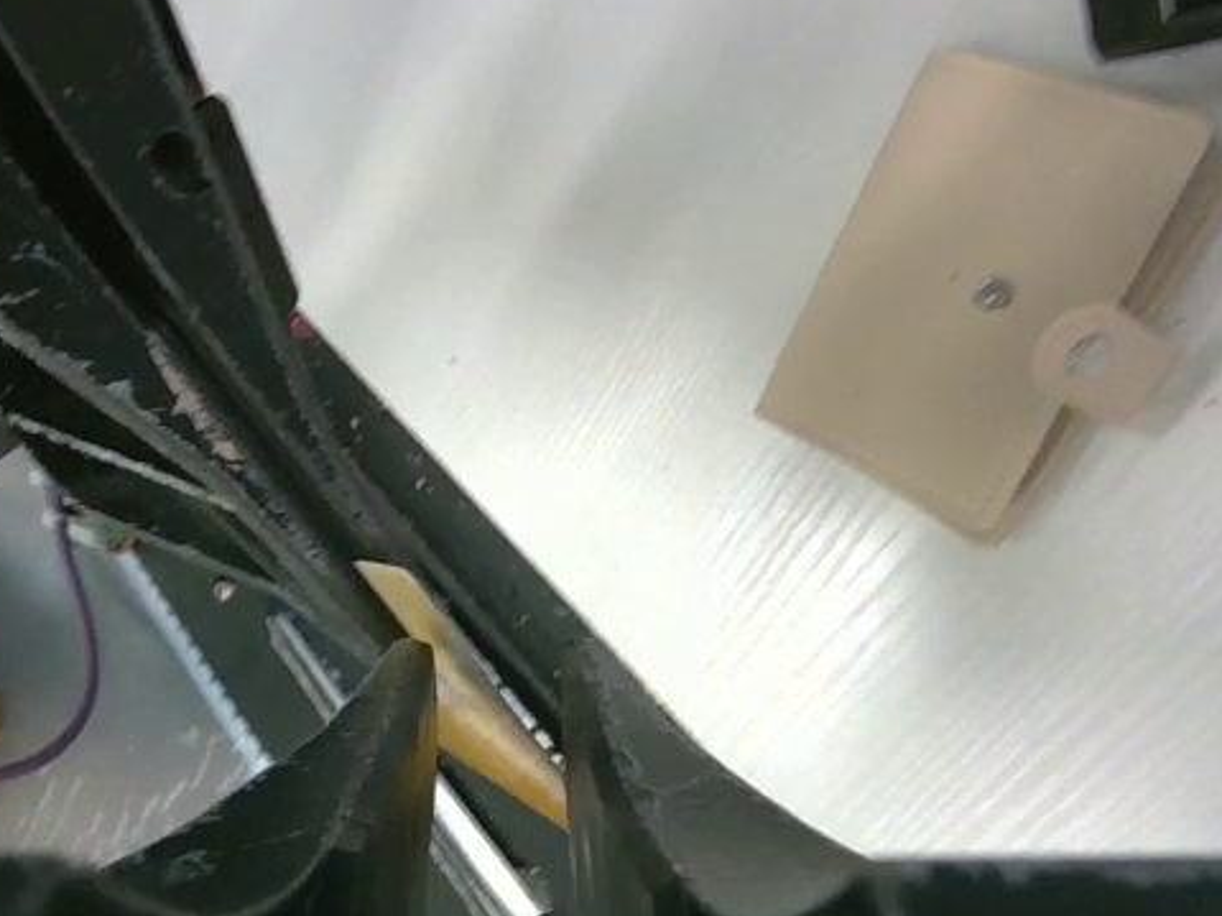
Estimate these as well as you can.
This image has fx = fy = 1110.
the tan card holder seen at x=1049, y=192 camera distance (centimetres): 26.1
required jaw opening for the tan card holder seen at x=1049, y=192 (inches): 3.5
